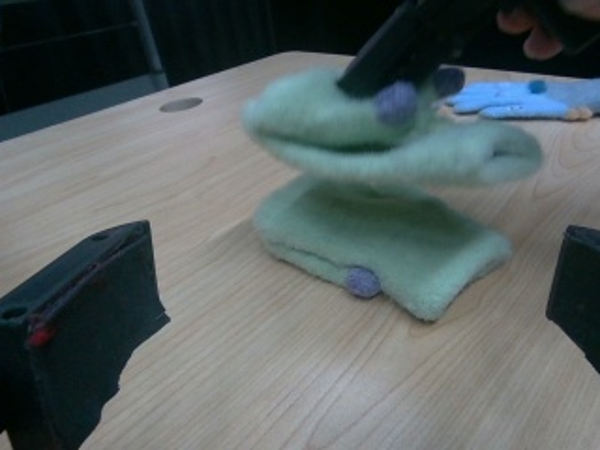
Of the pair the point at (325,261) and the point at (505,349), the one farther out is the point at (325,261).
The z-distance from the camera to the point at (351,293) is 7.3in.
A straight line from the point at (514,269) to the point at (552,246) would be 1.1in long.
The depth of the point at (514,269) is 7.3in.
The camera's distance to the point at (450,190) comes out to 9.7in.
The distance between the lens and the point at (516,195) is 9.2in.
In this image, the depth of the point at (552,246) is roughly 7.6in.
